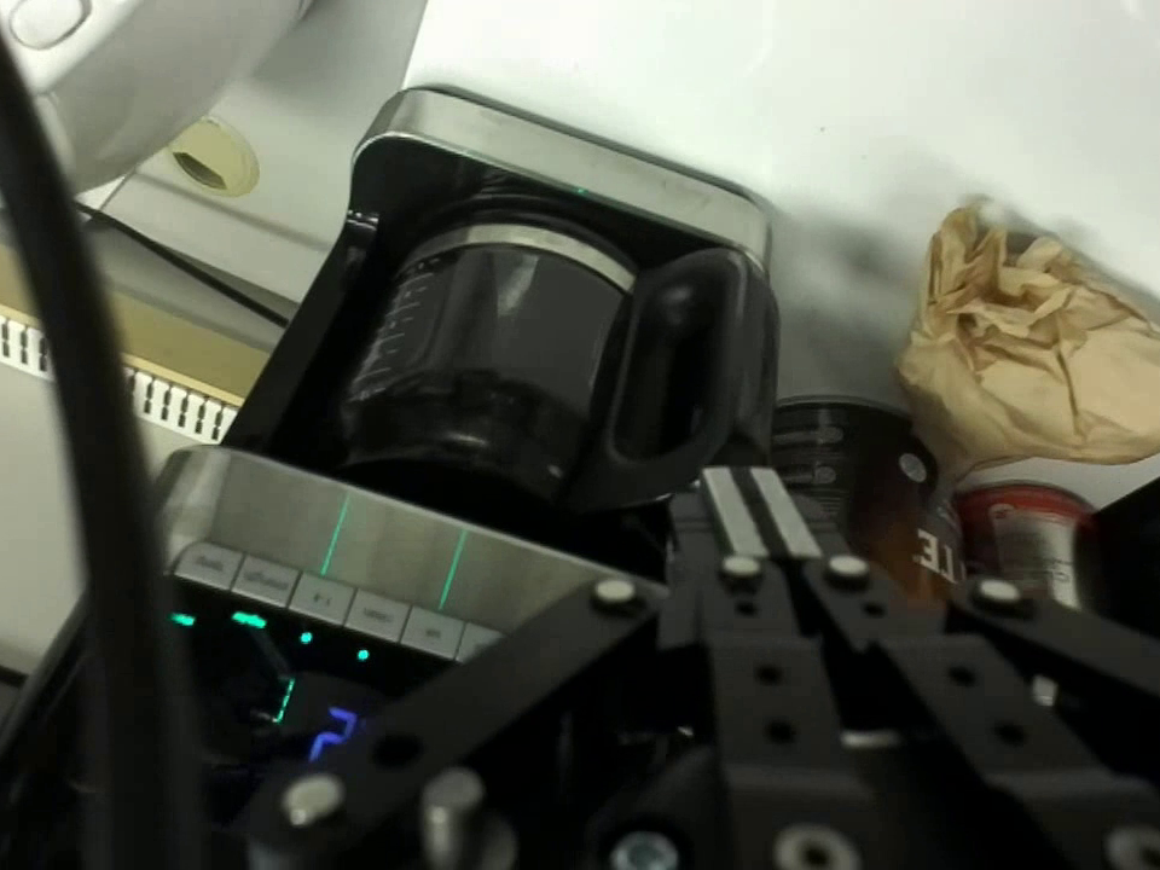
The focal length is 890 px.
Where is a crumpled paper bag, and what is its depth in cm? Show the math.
Location: (1062, 352)
Edges: (997, 464), (1121, 295)
Size in pixels = √((1121 − 997)² + (464 − 295)²) = 210 px
Physical size ≈ 9.6 cm
Depth = focal length × physical size ÷ size in pixels = 890 × 9.6 ÷ 210 = 40.7 cm
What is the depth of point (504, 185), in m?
0.413
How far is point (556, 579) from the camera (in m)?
0.279
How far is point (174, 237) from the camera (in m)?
0.754
